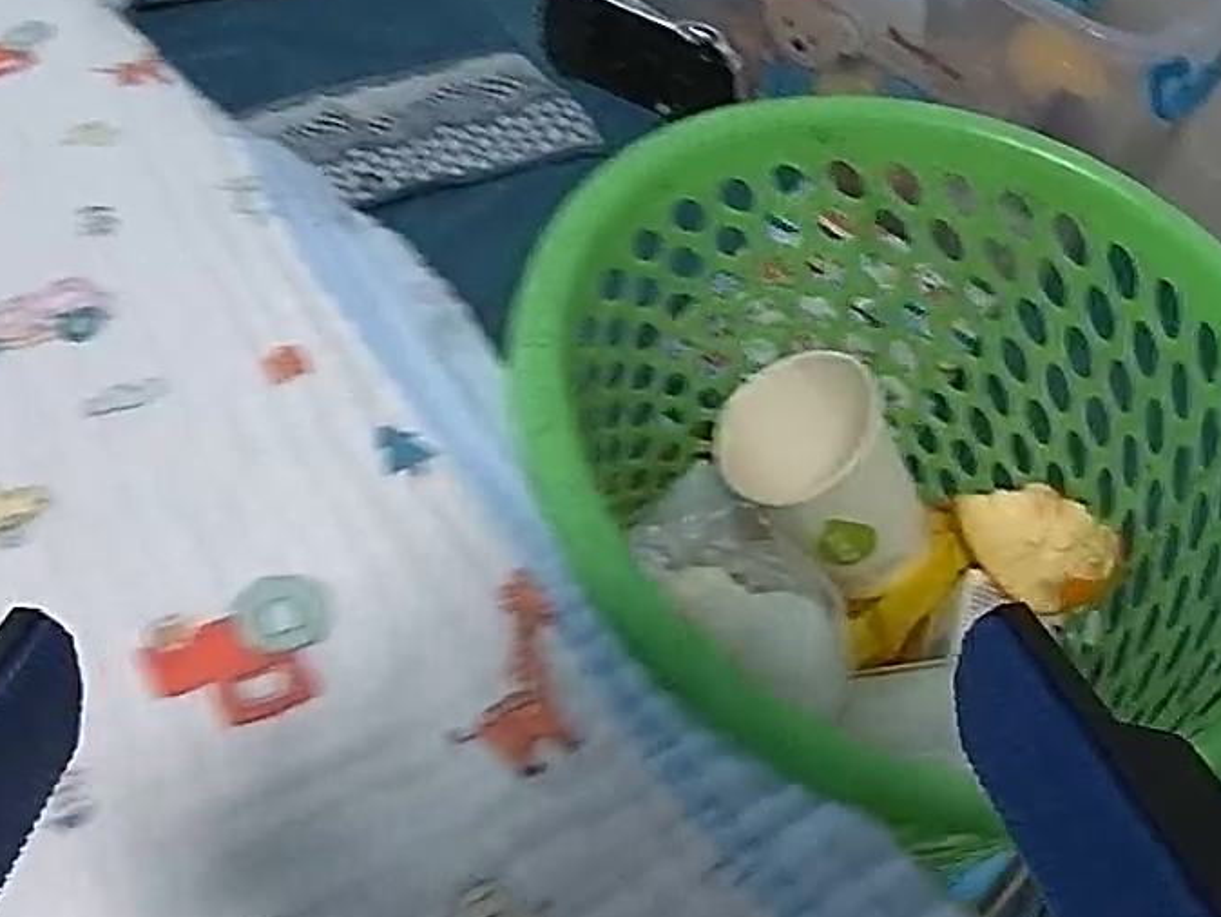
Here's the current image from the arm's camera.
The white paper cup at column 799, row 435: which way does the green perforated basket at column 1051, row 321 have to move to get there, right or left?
left
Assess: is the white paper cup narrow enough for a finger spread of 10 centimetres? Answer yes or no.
yes
